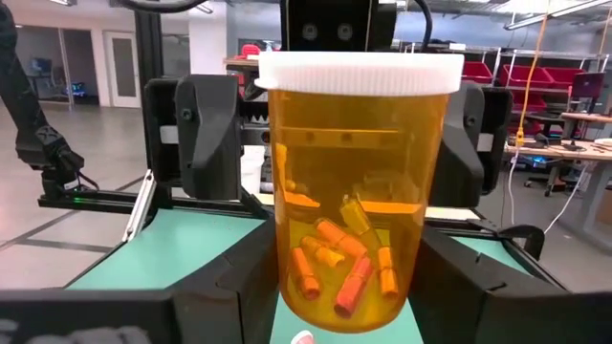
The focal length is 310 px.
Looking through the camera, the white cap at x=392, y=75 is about 6 cm away.
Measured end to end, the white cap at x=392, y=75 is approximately 4 cm.
